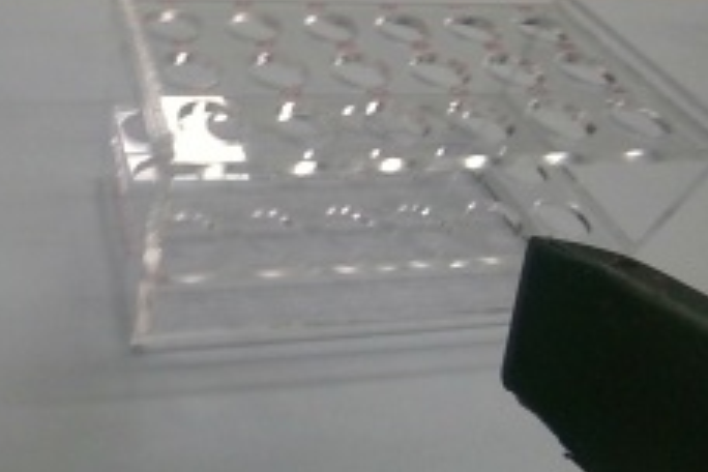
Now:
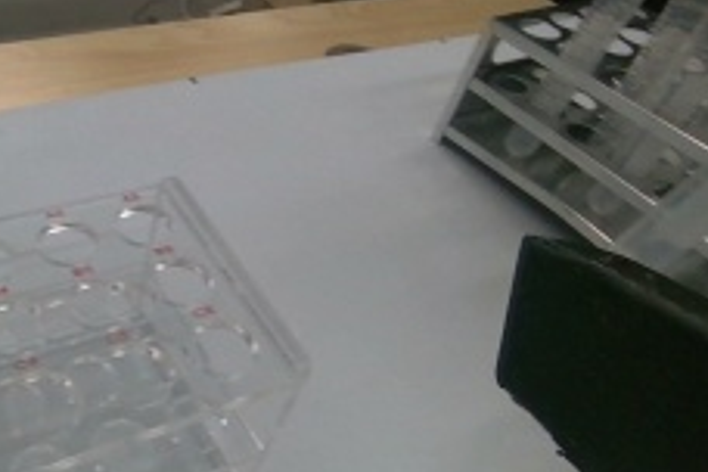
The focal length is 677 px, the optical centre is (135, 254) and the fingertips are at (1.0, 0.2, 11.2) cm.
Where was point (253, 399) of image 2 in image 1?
[650, 158]
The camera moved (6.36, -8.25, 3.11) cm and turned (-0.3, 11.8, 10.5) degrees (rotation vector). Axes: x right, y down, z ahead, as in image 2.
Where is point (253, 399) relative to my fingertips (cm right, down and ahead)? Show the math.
Match in image 1: (650, 158)
Lens distortion: small
With the camera's turn undone = (650, 158) rotated by (0.3, -11.8, -10.5) degrees = (436, 96)
Parallax in y = 96 - 399 = -303 px
Pixels from centre = 96 - 254 = -158 px
Depth = (focal length * move down - pixels from centre * move ahead) / parallax = (677 * (-8.25) - (-158) * 3.11) / (-303) = (-5585.25 - (-491.38)) / (-303) = -5093.87 / (-303) = 16.8 cm
Right of the camera = (x - centre x) * depth / focal length = (253 - 135) * 16.8 / 677 = 2.9 cm
Down from the camera = (y - centre y) * depth / focal length = (399 - 254) * 16.8 / 677 = 3.6 cm
From the fingertips = (right, down, depth) - fingertips = (2.9, 3.6, 16.8) - (1.0, 0.2, 11.2) = (1.9, 3.4, 5.6) cm
If I closed now, would that point be between the fingertips? no
